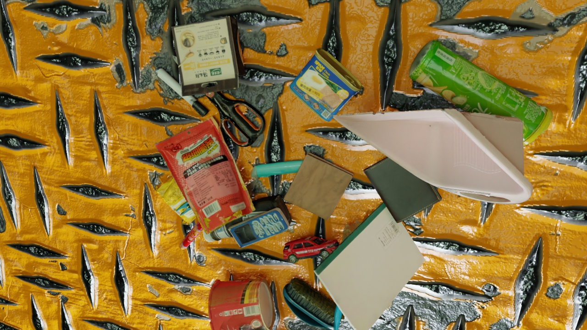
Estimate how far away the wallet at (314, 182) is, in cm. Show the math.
Edge pixels: (331, 162), (306, 210)
Physical size parallel to the image plane: about 10.5 cm
Apparent size = sqrt((331 - 306)^2 + (210 - 162)^2) = 54 px
Focal length: about 420 px
Depth = focal length * physical size / apparent size = 420 * 10.5 / 54 = 81.7 cm
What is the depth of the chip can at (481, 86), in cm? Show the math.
Edge pixels: (417, 54), (543, 131)
Physical size parallel to the image plane: about 23.5 cm
Apparent size = sqrt((543 - 417)^2 + (131 - 54)^2) = 148 px
Depth = focal length * physical size / apparent size = 420 * 23.5 / 148 = 66.7 cm
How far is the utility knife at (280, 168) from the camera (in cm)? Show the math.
Edge pixels: (251, 172), (300, 165)
Physical size parallel to the image plane: about 9.7 cm
Apparent size = sqrt((300 - 251)^2 + (172 - 165)^2) = 49 px
Depth = focal length * physical size / apparent size = 420 * 9.7 / 49 = 83.1 cm
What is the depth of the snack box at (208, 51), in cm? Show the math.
Edge pixels: (202, 21), (214, 92)
Physical size parallel to the image plane: about 13.0 cm
Apparent size = sqrt((214 - 202)^2 + (92 - 21)^2) = 72 px
Depth = focal length * physical size / apparent size = 420 * 13.0 / 72 = 75.8 cm
